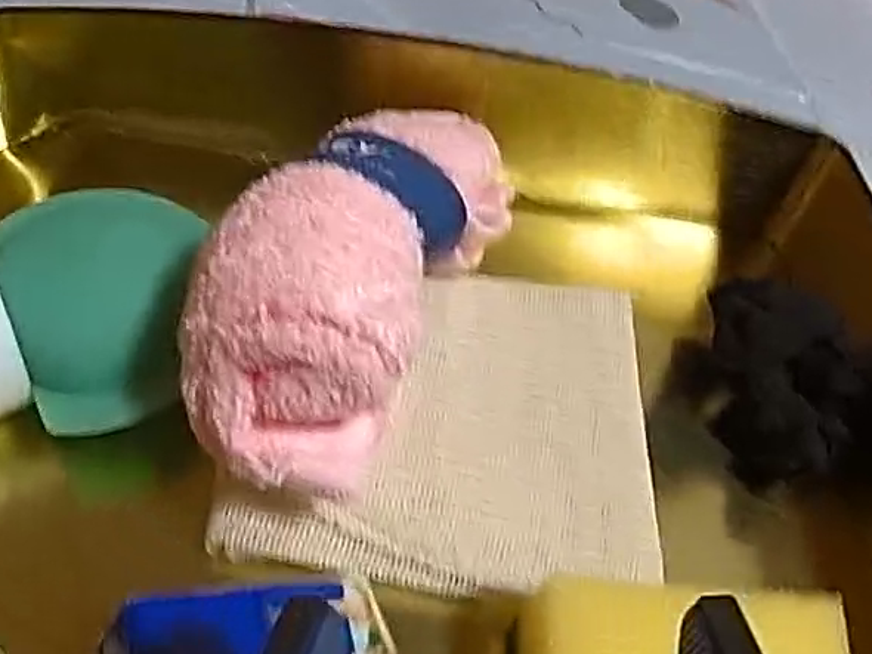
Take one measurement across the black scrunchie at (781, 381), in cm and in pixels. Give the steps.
Real size ≈ 5.3 cm
Edge pixels: (766, 493), (846, 322)
Apparent size = √((846 − 766)² + (493 − 322)²) = 189 px
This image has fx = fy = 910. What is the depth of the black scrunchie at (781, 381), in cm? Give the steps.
Depth = focal length × real size / apparent size = 910 × 5.3 / 189 = 25.5 cm
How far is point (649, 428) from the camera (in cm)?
24.8
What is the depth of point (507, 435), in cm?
21.2
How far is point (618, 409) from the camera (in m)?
0.225
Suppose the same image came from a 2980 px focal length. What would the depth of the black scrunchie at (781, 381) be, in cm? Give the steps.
Depth = focal length × real size / apparent size = 2980 × 5.3 / 189 = 83.6 cm
